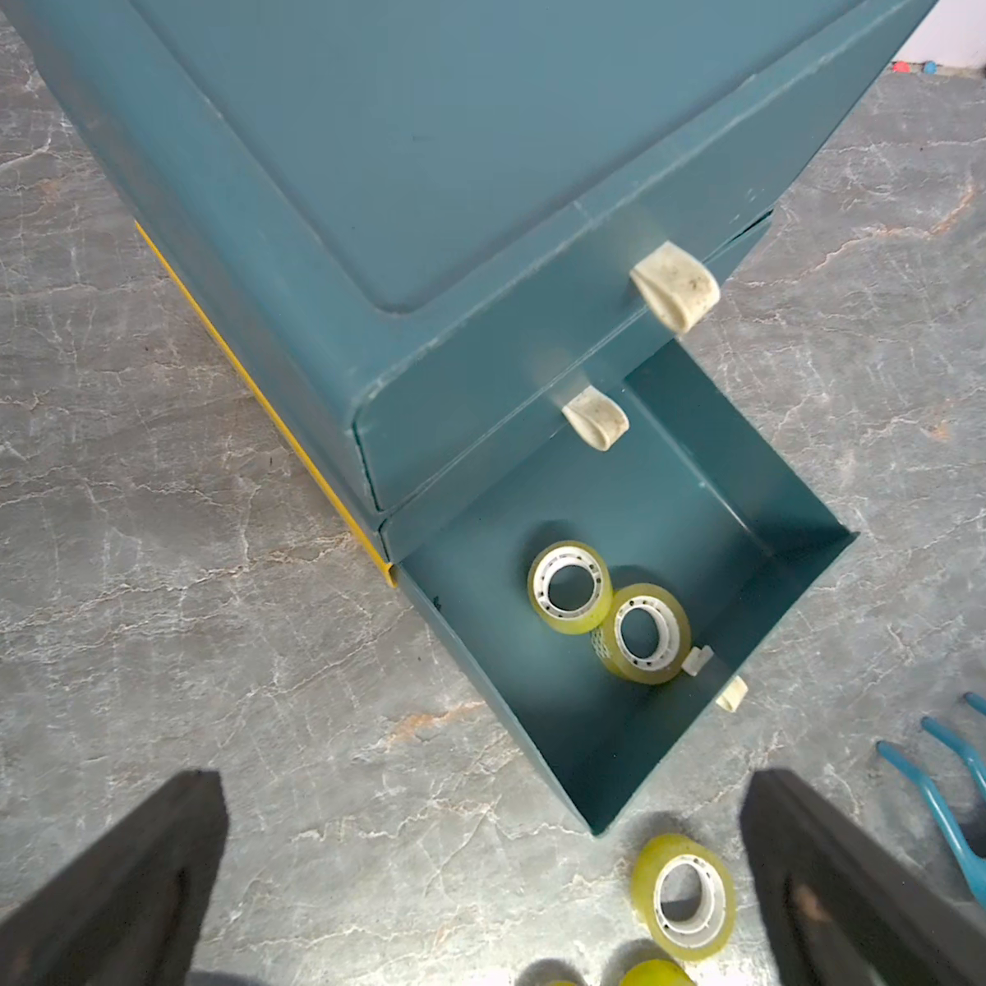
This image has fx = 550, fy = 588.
Measured sideways from the fingers, the position of the yellow-green tape roll near column 650, row 669 is 0.092 meters to the right.
Looking down the gripper's axis, the fingertips are behind the drawer near column 699, row 518 by 0.222 meters.
The yellow-green tape roll near column 650, row 669 has a depth from the camera of 0.289 meters.
